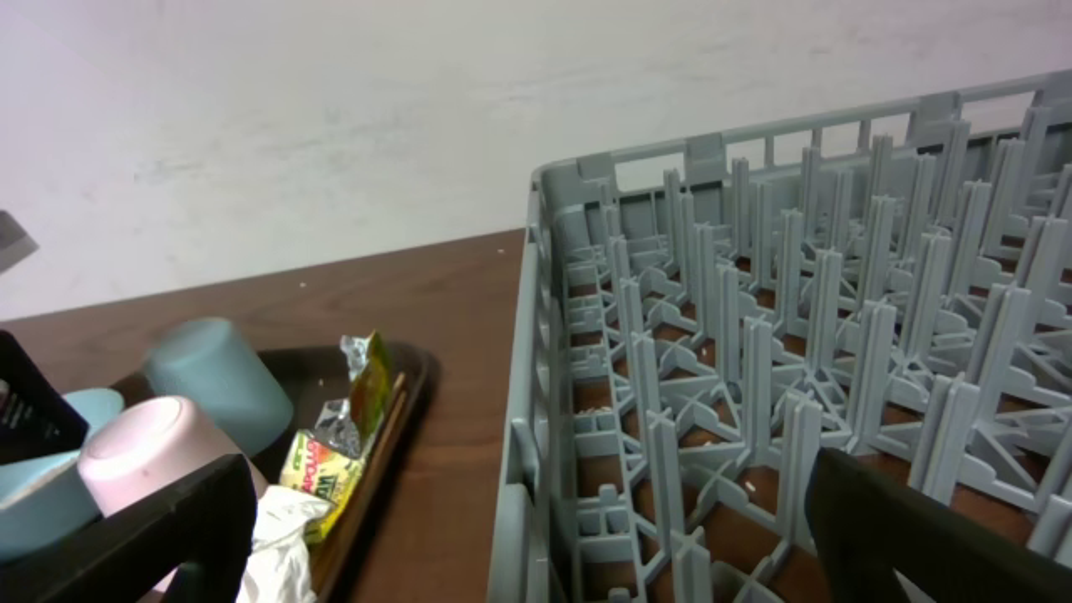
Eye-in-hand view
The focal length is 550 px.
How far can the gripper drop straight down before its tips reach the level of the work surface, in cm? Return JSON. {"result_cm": 16.1}
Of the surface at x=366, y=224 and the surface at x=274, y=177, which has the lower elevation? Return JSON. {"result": "surface at x=366, y=224"}
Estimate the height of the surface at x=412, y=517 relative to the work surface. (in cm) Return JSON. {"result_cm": 0.0}
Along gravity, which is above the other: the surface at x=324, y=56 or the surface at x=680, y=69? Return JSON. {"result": "surface at x=324, y=56"}
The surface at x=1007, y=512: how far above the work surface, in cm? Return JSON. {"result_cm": 0.0}
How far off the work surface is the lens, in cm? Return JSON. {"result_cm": 23.8}
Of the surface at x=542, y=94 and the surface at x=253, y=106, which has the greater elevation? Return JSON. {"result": "surface at x=253, y=106"}
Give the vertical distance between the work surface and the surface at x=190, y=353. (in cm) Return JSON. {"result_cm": 8.4}
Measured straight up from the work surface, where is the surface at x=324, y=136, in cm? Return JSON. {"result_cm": 14.0}
